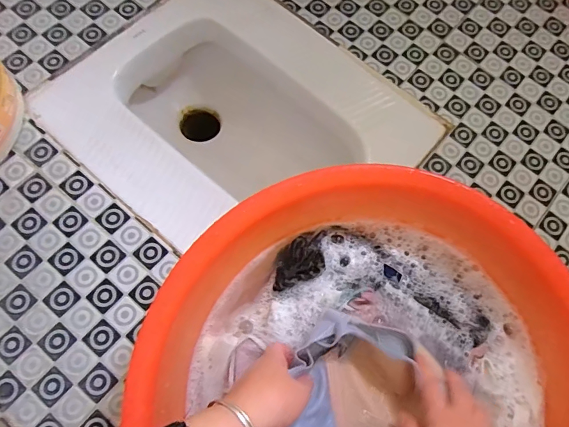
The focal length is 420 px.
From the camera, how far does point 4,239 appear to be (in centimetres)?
57.8

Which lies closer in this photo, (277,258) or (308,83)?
(277,258)

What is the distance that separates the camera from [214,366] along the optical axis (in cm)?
45.8

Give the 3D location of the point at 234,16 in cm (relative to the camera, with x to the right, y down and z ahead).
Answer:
(-7.8, -32.3, 70.4)

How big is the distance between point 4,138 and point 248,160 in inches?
14.89

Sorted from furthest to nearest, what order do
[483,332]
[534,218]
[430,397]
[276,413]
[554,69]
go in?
[554,69], [534,218], [483,332], [430,397], [276,413]

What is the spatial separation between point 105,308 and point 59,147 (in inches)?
9.51

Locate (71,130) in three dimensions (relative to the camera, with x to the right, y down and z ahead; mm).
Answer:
(-297, -117, 627)

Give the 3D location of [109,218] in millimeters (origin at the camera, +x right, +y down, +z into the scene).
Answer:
(-225, 8, 572)

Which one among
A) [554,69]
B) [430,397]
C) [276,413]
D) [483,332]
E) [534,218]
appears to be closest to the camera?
[276,413]

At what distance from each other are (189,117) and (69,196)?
0.949 ft

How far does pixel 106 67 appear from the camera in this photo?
2.192 ft

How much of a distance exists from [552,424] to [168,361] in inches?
15.89

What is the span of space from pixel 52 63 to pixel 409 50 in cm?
55.3

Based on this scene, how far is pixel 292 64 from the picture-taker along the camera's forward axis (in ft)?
2.25

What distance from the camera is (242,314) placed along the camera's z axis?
1.530 feet

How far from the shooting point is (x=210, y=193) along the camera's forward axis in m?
0.59

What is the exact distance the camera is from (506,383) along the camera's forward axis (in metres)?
0.44

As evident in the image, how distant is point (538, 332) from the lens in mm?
446

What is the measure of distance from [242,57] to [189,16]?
0.10 metres

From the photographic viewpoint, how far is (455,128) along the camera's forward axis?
618 mm

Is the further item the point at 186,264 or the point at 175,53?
the point at 175,53
